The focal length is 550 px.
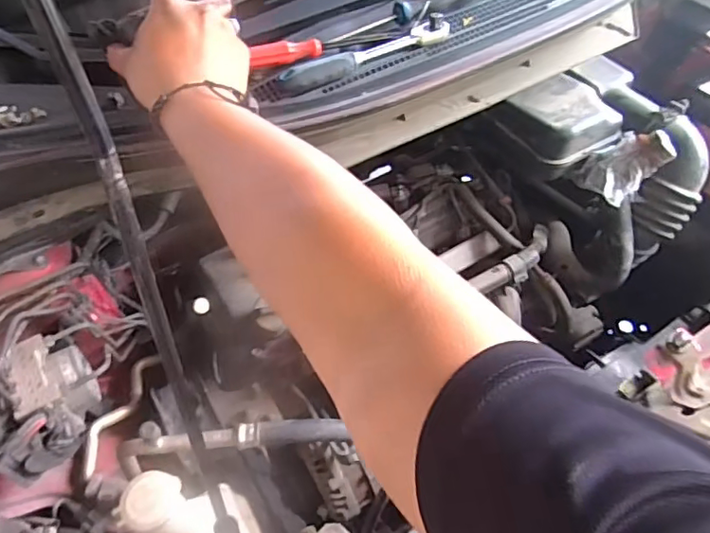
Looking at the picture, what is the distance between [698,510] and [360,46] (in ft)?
1.730

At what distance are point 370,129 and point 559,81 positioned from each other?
311 mm

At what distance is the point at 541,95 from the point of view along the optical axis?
73.5cm

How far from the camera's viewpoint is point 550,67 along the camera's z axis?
0.692m

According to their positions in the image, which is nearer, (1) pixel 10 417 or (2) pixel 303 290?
(2) pixel 303 290

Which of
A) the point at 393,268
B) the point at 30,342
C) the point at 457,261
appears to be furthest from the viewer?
the point at 457,261

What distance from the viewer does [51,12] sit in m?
0.155

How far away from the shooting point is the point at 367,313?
0.854 feet

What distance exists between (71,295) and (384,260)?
20.44 inches

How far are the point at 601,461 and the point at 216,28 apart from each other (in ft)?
1.294

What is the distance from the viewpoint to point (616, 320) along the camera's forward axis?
1293 millimetres

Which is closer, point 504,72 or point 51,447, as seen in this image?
point 51,447

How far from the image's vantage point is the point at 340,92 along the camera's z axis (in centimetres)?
53.4

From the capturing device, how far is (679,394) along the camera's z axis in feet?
1.847

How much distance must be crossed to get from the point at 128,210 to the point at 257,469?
0.740 meters

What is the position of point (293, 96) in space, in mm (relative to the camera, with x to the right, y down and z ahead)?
(-60, -165, 523)

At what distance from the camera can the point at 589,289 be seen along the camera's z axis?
0.773 metres

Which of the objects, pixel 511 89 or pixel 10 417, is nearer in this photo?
pixel 10 417

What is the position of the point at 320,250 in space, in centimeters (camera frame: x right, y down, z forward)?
(-1.7, -0.8, 27.5)

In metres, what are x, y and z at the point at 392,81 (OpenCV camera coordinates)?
(0.038, -0.186, 0.548)

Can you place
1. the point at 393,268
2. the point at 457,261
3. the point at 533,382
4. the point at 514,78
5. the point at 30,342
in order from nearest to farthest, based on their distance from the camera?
the point at 533,382 < the point at 393,268 < the point at 30,342 < the point at 514,78 < the point at 457,261

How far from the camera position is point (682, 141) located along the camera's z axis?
70.8 centimetres

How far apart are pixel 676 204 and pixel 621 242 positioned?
82 millimetres
